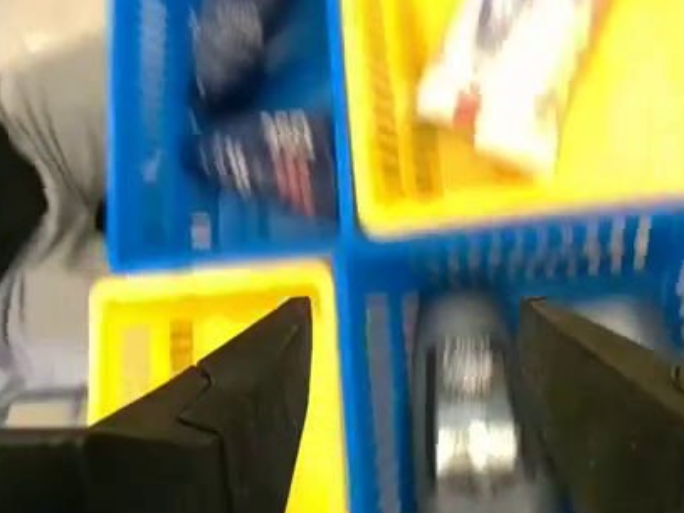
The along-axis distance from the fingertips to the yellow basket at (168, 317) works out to 112 millimeters.
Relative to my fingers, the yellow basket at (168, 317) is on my left.
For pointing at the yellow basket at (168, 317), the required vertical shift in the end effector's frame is down.
